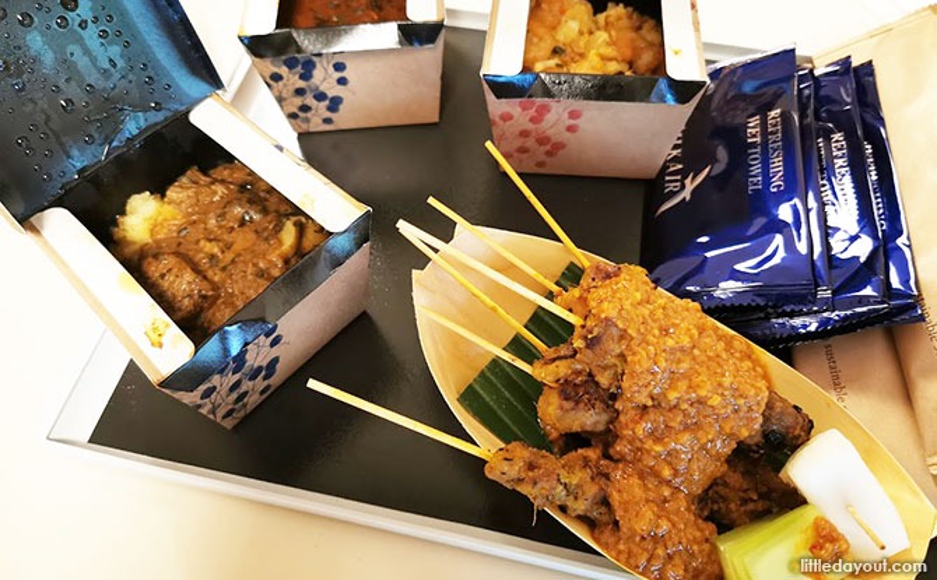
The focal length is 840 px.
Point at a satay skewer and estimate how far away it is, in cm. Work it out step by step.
Location: (490, 273)
Opposite edges: (397, 221), (582, 323)
Span in the image = √((582 - 397)² + (323 - 221)²) = 211 px
Actual span ≈ 8.3 cm
Distance = focal length · actual span / span in the image = 840 · 8.3 / 211 = 33.0 cm
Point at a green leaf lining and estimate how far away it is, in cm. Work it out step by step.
Location: (513, 385)
Opposite edges: (492, 432), (572, 263)
Span in the image = √((572 - 492)² + (432 - 263)²) = 187 px
Actual span ≈ 8.0 cm
Distance = focal length · actual span / span in the image = 840 · 8.0 / 187 = 35.9 cm
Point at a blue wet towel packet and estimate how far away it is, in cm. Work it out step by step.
Location: (736, 194)
Opposite edges: (722, 309), (755, 58)
Span in the image = √((755 - 722)² + (309 - 58)²) = 253 px
Actual span ≈ 11.8 cm
Distance = focal length · actual span / span in the image = 840 · 11.8 / 253 = 39.2 cm
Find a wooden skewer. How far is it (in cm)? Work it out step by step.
Location: (397, 419)
Opposite edges: (306, 382), (490, 457)
Span in the image = √((490 - 306)² + (457 - 382)²) = 199 px
Actual span ≈ 7.4 cm
Distance = focal length · actual span / span in the image = 840 · 7.4 / 199 = 31.2 cm
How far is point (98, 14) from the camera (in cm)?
34.5
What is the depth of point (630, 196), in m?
0.441
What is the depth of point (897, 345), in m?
0.365
